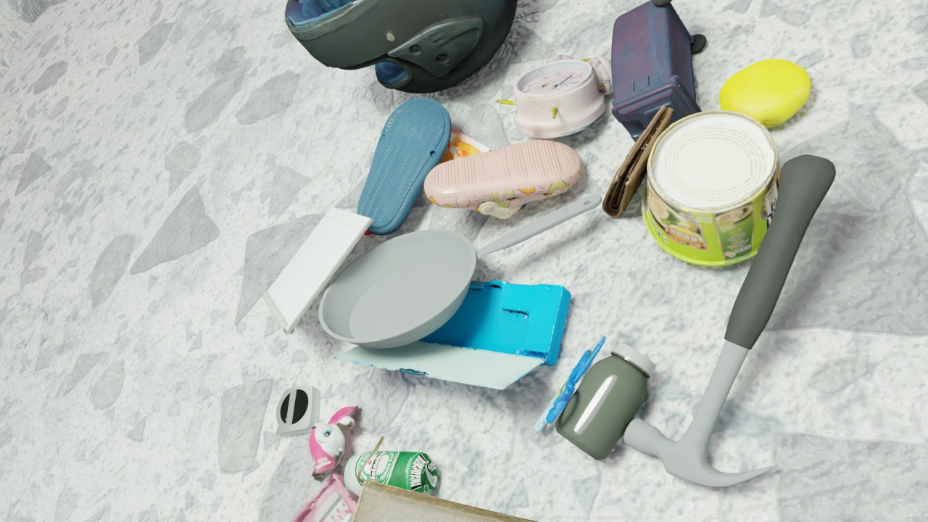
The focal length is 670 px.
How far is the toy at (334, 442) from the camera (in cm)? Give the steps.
Edge pixels: (344, 407), (317, 480)
Physical size ≈ 9.6 cm
Size in the image = √((344 - 317)² + (480 - 407)²) = 78 px
Distance = focal length × physical size / size in the image = 670 × 9.6 / 78 = 82.5 cm
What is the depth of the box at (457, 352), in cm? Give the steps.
Edge pixels: (342, 352), (555, 364)
Physical size ≈ 24.9 cm
Size in the image = √((555 - 342)² + (364 - 352)²) = 213 px
Distance = focal length × physical size / size in the image = 670 × 24.9 / 213 = 78.3 cm
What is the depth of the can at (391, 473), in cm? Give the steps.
Edge pixels: (343, 474), (438, 471)
Physical size ≈ 10.6 cm
Size in the image = √((438 - 343)² + (474 - 471)²) = 95 px
Distance = focal length × physical size / size in the image = 670 × 10.6 / 95 = 74.8 cm
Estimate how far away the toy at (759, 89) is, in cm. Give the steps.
Edge pixels: (718, 94), (809, 93)
Physical size ≈ 10.1 cm
Size in the image = √((809 - 718)² + (94 - 93)²) = 91 px
Distance = focal length × physical size / size in the image = 670 × 10.1 / 91 = 74.4 cm
